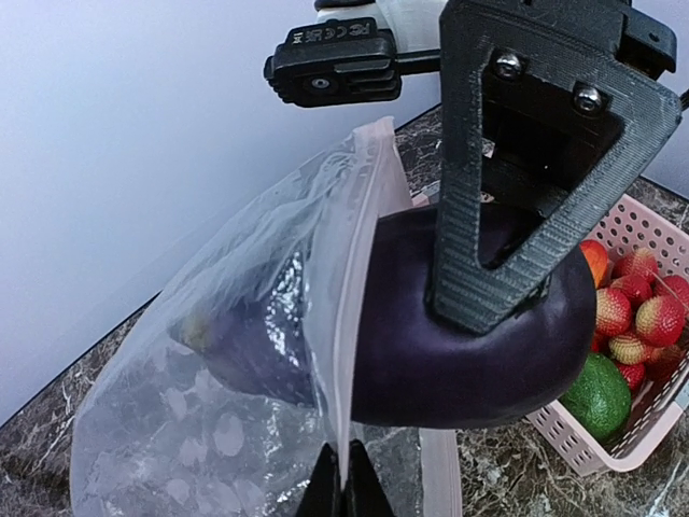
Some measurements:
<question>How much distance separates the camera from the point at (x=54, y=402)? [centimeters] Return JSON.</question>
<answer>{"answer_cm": 42.5}</answer>
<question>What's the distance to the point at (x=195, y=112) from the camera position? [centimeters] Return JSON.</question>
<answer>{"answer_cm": 45.1}</answer>
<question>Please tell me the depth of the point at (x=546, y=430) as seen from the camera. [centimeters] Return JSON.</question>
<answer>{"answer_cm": 22.6}</answer>
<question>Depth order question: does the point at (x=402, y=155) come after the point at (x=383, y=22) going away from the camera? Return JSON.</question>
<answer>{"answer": true}</answer>
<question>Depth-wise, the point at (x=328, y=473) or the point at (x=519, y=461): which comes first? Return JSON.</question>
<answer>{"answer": "point at (x=328, y=473)"}</answer>
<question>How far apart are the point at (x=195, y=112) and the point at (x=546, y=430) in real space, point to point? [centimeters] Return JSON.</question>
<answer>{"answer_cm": 52.9}</answer>
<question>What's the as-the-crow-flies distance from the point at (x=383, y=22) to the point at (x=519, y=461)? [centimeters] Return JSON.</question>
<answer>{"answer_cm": 30.2}</answer>
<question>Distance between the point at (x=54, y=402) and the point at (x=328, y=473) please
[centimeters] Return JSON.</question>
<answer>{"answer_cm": 58.2}</answer>
